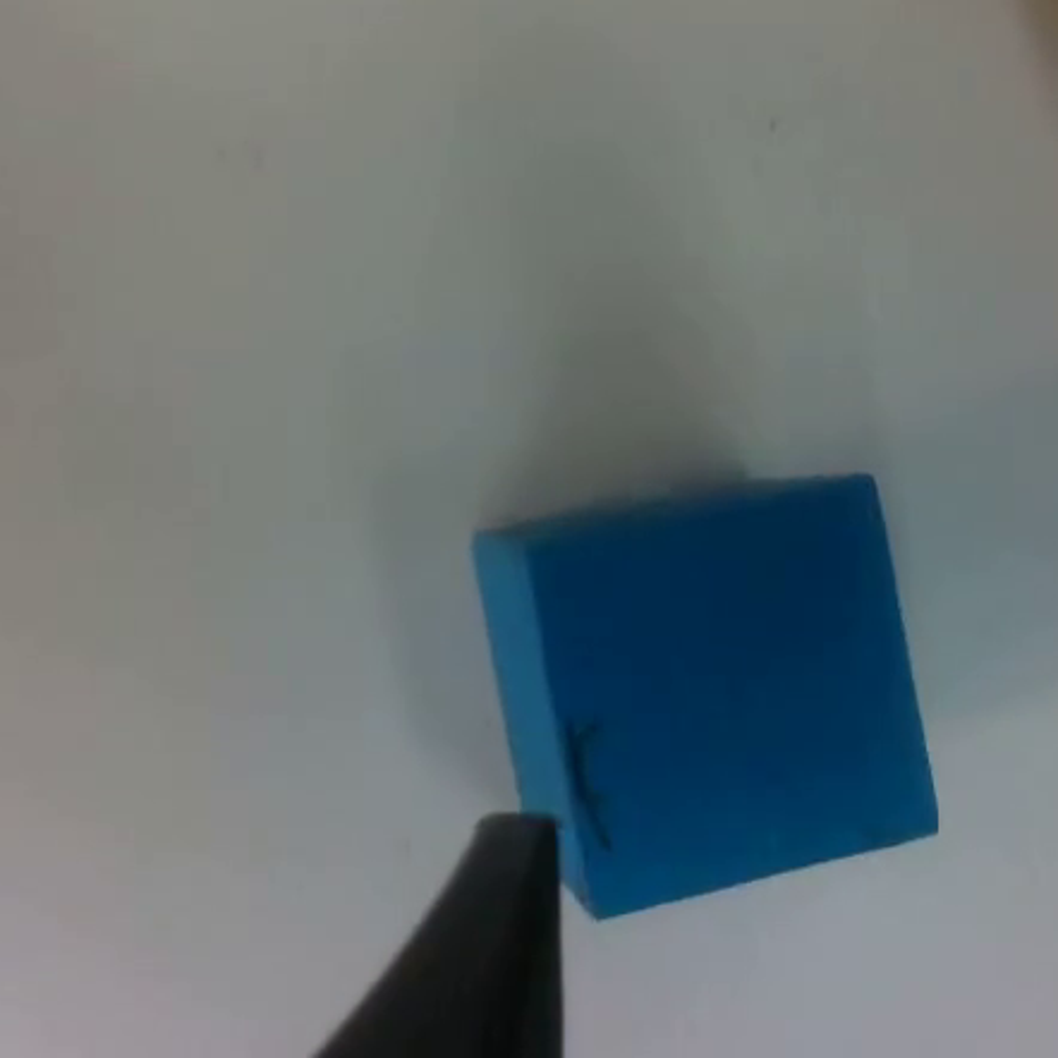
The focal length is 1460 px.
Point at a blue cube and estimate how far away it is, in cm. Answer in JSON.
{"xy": [700, 688], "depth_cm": 18.8}
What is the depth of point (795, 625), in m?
0.191
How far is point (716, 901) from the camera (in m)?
0.240
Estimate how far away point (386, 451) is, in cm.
23.0
